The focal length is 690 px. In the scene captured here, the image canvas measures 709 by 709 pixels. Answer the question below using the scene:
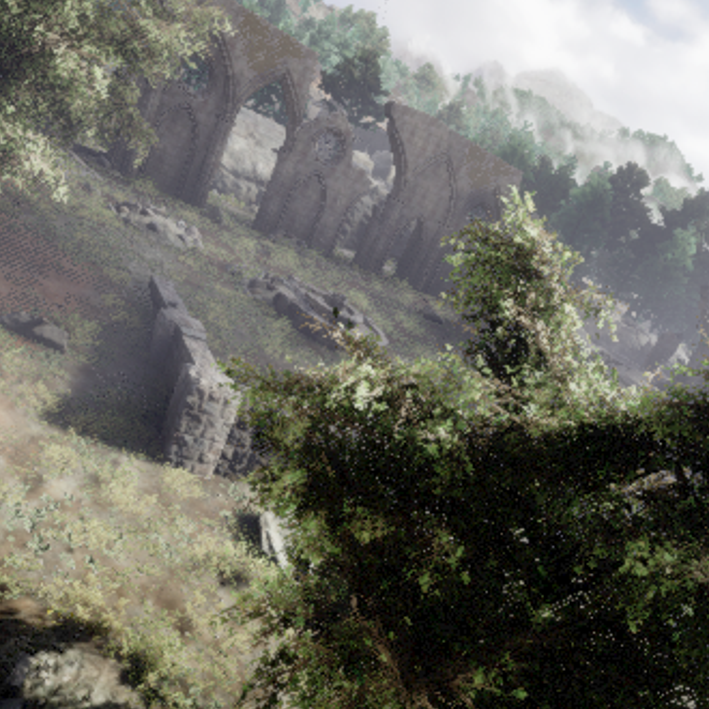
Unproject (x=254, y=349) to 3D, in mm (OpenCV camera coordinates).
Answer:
(-3722, -24, 26201)

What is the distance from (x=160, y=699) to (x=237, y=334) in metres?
17.3

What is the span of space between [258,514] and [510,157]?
2287 inches

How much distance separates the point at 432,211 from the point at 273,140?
16.2 metres

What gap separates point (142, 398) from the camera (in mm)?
19535

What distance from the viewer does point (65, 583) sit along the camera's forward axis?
12118mm

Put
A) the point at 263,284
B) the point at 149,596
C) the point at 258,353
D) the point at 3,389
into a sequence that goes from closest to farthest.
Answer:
the point at 149,596 → the point at 3,389 → the point at 258,353 → the point at 263,284

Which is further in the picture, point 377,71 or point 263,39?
point 377,71

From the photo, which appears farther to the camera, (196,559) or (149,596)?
(196,559)

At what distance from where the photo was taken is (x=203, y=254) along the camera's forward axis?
3279cm

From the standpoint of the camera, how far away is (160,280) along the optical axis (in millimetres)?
26444

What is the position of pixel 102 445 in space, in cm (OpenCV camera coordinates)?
(-611, 230, 1665)

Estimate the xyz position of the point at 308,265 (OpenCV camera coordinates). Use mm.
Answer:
(-2580, -4693, 40334)

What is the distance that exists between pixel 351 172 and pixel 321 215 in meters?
3.05

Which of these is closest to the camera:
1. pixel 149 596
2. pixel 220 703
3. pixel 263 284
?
pixel 220 703

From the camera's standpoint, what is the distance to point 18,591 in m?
11.6

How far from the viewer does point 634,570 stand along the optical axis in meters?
5.09

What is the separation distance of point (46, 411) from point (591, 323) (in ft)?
195

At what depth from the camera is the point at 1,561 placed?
39.9 ft

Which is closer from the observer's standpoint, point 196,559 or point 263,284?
point 196,559

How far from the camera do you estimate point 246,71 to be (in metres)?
38.9

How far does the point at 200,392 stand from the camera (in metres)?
17.0

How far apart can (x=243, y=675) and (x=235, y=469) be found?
265 inches
